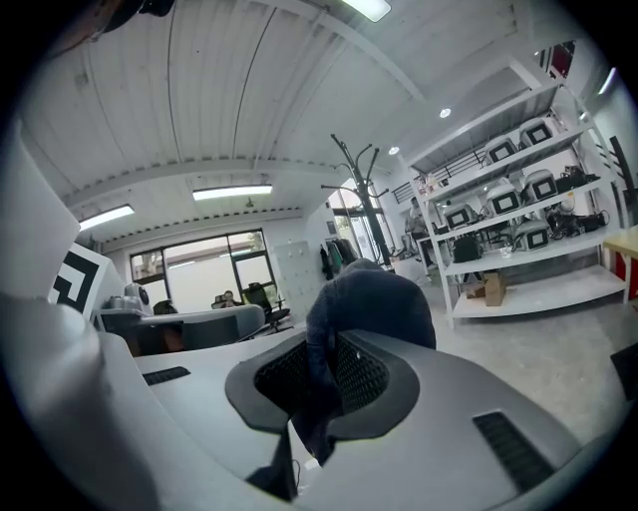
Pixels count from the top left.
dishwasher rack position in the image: not in view
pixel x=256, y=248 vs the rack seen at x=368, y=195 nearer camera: rack seen at x=368, y=195
